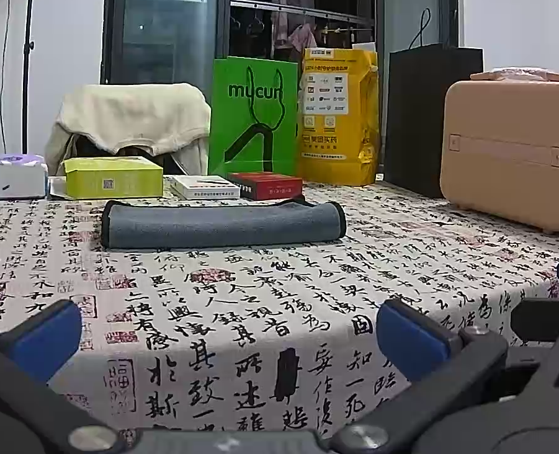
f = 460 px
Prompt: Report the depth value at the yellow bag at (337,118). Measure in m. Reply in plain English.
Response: The yellow bag at (337,118) sits 1.015 metres from the camera.

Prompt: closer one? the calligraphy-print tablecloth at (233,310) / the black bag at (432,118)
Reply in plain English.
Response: Comparing the calligraphy-print tablecloth at (233,310) and the black bag at (432,118), the smaller distance from the camera belongs to the calligraphy-print tablecloth.

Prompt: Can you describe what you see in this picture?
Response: A table with a calligraphy-print cloth holds a rolled or folded grey cloth with dark edging, several small boxes, green, yellow and black bags, and a peach-coloured case, with your gripper in the foreground.

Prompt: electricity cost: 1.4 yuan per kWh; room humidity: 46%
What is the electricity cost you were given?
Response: 1.4 yuan per kWh

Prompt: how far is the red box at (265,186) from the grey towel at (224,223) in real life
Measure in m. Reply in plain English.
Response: A straight line from the grey towel at (224,223) to the red box at (265,186) would be 0.305 metres long.

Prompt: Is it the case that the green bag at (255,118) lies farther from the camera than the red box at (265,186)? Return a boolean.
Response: true

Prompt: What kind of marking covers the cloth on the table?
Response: It is covered in black Chinese-style calligraphy with red seal-like stamps.

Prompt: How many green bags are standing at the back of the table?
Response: One green bag

